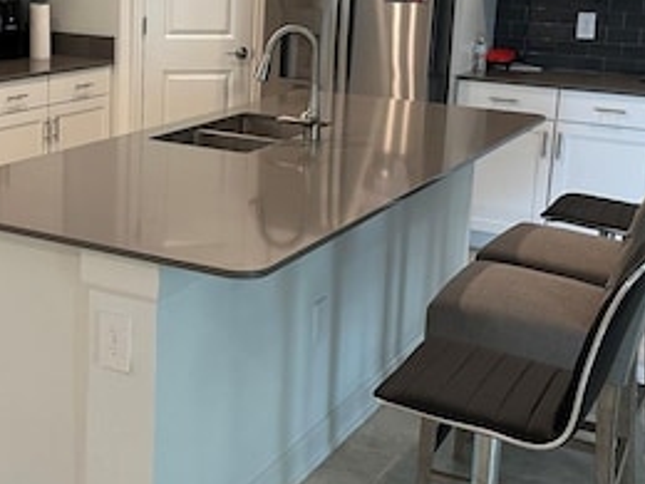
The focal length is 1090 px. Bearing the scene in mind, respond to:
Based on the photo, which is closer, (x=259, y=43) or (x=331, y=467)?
(x=331, y=467)

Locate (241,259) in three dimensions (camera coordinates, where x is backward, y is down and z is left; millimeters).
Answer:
(-2175, 33, 162)

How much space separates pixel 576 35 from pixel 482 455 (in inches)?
145

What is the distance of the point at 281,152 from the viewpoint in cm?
320

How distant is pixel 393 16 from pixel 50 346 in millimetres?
3019

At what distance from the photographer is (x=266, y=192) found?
107 inches

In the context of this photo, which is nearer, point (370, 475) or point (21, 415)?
point (21, 415)

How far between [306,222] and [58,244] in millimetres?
556

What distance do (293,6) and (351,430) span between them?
2.38 metres

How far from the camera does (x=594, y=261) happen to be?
3.29m

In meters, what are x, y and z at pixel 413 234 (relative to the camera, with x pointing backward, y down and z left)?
(-3.83, -0.03, -0.31)

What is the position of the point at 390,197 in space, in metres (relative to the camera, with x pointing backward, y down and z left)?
(-2.74, -0.11, -0.17)

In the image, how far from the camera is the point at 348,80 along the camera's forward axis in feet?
17.0

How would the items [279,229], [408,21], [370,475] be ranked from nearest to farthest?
1. [279,229]
2. [370,475]
3. [408,21]

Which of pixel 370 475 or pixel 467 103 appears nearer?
pixel 370 475

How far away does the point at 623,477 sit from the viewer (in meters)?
3.22

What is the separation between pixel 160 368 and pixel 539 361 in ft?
3.07

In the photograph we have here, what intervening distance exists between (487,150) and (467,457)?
93 centimetres

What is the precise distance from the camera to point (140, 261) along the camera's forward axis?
2.26 m

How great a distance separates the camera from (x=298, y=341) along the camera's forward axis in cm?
310

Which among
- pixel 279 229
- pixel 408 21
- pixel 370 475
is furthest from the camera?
pixel 408 21

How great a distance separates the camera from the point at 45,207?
2485 millimetres

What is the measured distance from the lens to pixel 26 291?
2.49 m
